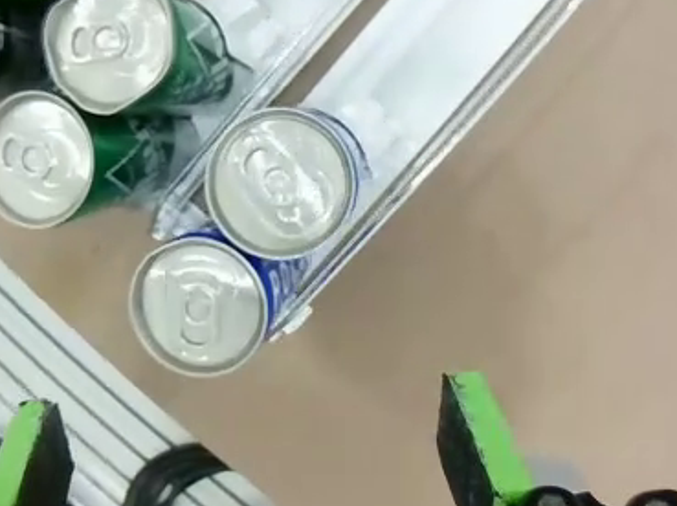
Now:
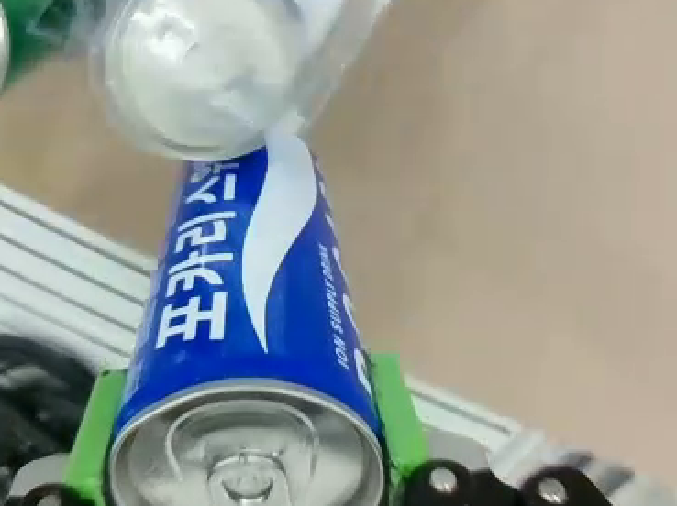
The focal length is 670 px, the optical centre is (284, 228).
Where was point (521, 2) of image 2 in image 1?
[515, 247]
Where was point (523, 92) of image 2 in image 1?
[503, 325]
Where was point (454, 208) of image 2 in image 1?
[423, 416]
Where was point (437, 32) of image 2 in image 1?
[437, 260]
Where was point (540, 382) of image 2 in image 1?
out of view
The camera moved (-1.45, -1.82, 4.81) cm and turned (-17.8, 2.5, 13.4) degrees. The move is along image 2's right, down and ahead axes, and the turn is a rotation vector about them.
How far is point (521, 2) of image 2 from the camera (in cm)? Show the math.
In image 1: (515, 247)
Lens distortion: too large to triangulate
Estimated depth ≈ 28.8 cm
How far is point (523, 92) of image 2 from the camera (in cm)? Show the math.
In image 1: (503, 325)
Lens distortion: too large to triangulate
Estimated depth ≈ 30.9 cm
